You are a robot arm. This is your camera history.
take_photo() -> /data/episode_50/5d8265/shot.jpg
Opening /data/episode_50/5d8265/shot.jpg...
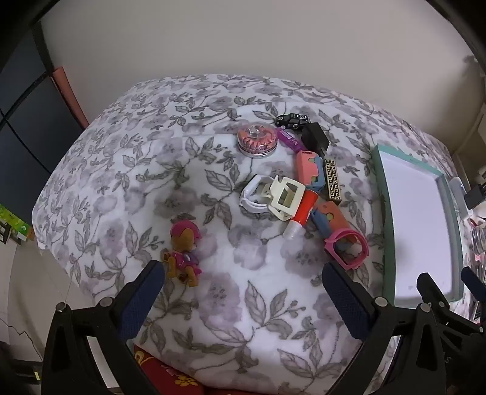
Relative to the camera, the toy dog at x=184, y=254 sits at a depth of 21.5 cm.
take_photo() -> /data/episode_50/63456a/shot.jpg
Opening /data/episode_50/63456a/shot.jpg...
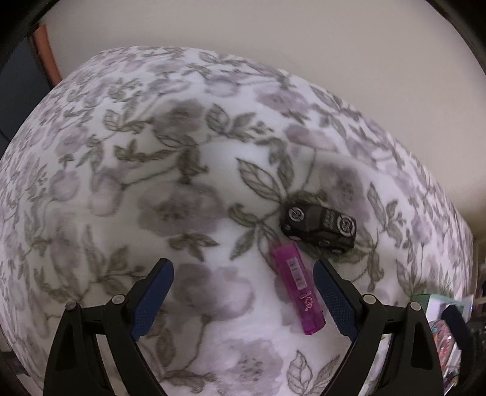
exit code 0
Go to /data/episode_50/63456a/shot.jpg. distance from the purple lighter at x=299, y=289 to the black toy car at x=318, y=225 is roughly 5.3 cm
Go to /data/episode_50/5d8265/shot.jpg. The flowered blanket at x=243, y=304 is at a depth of 20.7 cm.
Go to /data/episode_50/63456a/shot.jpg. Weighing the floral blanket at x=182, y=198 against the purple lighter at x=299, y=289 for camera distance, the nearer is the purple lighter.
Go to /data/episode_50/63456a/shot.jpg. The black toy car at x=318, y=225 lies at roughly 13.8 cm from the camera.
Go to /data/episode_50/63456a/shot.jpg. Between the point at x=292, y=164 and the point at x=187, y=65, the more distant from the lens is the point at x=187, y=65.
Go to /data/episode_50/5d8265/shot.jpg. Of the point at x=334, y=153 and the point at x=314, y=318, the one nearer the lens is the point at x=314, y=318.
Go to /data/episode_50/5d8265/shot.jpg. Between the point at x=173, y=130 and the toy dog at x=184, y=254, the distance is 29.0 cm.
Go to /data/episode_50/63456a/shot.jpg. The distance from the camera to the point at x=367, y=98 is 22.4 cm.
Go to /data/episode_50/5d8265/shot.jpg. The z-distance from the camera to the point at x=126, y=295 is 6.6 cm.
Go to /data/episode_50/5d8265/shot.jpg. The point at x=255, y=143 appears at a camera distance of 29.3 cm.
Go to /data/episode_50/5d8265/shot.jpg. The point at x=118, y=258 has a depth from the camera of 24.0 cm.
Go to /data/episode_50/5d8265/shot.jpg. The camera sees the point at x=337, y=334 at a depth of 17.5 cm.
